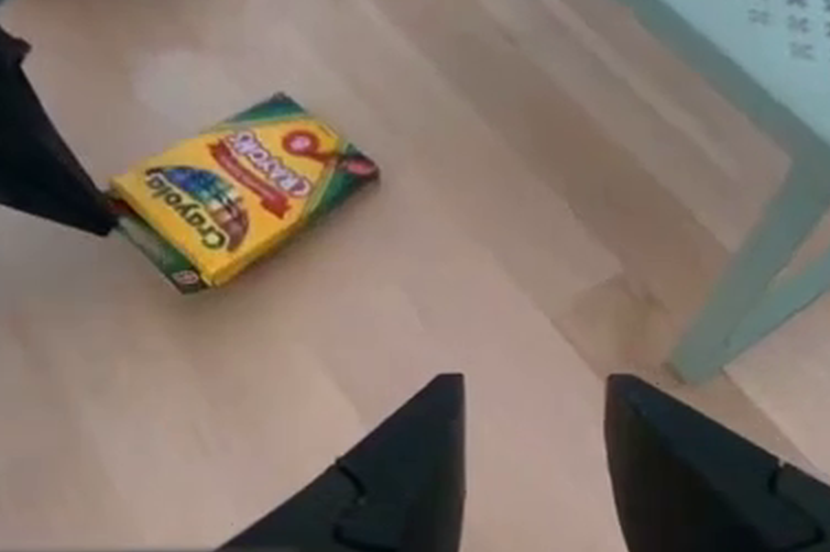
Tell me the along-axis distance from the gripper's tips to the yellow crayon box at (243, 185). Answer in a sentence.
Along the tool axis, the yellow crayon box at (243, 185) sits beyond the tool tip by 8.9 in.
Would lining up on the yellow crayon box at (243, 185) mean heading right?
No
